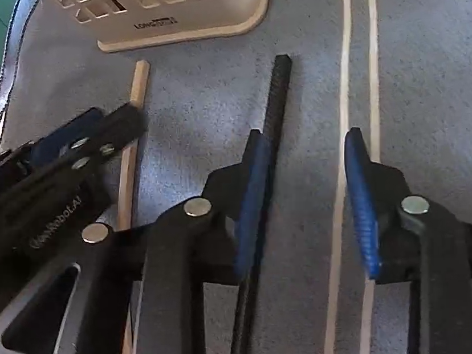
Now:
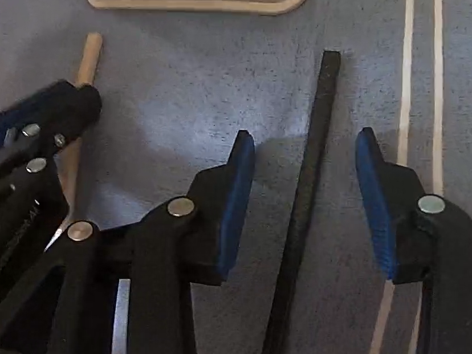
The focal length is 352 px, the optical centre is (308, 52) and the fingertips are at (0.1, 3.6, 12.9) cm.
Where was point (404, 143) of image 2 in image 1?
[345, 122]
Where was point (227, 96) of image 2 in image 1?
[206, 104]
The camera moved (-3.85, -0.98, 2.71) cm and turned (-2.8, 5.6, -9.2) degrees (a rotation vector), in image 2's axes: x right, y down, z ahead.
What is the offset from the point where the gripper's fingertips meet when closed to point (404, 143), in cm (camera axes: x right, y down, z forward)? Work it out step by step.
In image 1: (345, 122)
Lens distortion: small
With the camera's turn undone = (345, 122) rotated by (2.8, -5.6, 9.2) degrees = (300, 106)
Shift in x = 300 - 404 = -104 px
Pixels from centre = 300 - 308 = -8 px
Depth = (focal length * move right - pixels from centre * move ahead) / shift = (352 * (-3.85) - (-8) * 2.71) / (-104) = (-1355.2 - (-21.68)) / (-104) = -1333.52 / (-104) = 12.8 cm
Right of the camera ≈ 3.7 cm
Down from the camera ≈ 3.5 cm
From the fingertips = (right, down, depth) - fingertips = (3.7, 3.5, 12.8) - (0.1, 3.6, 12.9) = (3.6, -0.1, -0.1) cm
Is that point where the fingertips would close? maybe
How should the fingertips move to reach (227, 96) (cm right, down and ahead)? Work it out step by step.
In image 1: (206, 104)
Lens distortion: small
With the camera's turn undone = (206, 104) rotated by (2.8, -5.6, 9.2) degrees = (162, 68)
Shift in x = 162 - 227 = -65 px
Pixels from centre = 162 - 308 = -146 px
Depth = (focal length * move right - pixels from centre * move ahead) / shift = (352 * (-3.85) - (-146) * 2.71) / (-65) = (-1355.2 - (-395.66)) / (-65) = -959.54 / (-65) = 14.8 cm
Right of the camera = (x - centre x) * depth / focal length = (227 - 308) * 14.8 / 352 = -3.4 cm
Down from the camera = (y - centre y) * depth / focal length = (96 - 52) * 14.8 / 352 = 1.9 cm
From the fingertips = (right, down, depth) - fingertips = (-3.4, 1.9, 14.8) - (0.1, 3.6, 12.9) = (-3.5, -1.7, 1.9) cm
Is that point where the fingertips would close? no
